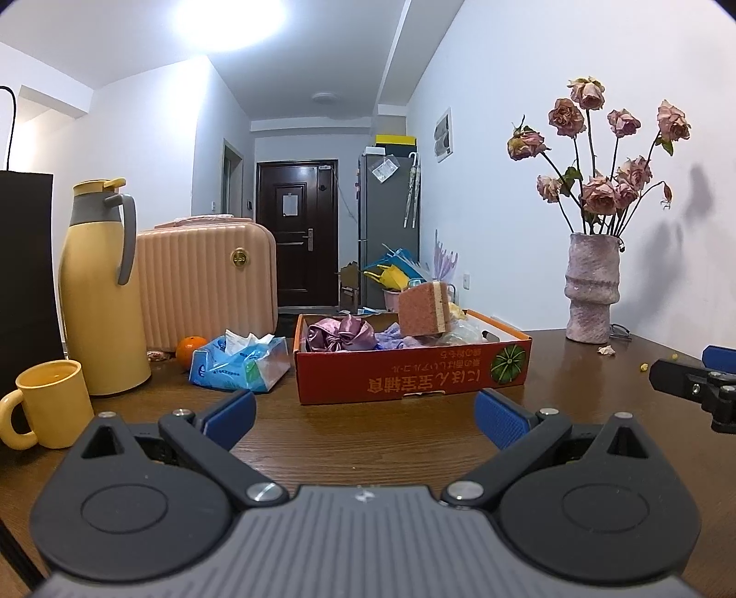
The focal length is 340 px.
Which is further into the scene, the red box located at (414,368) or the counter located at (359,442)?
red box

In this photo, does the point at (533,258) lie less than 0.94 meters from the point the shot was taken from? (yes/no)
no

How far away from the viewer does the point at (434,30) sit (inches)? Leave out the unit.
74.6

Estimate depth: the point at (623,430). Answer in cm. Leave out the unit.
7.6

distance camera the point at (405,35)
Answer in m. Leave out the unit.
2.015

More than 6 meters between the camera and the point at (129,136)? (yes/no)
no

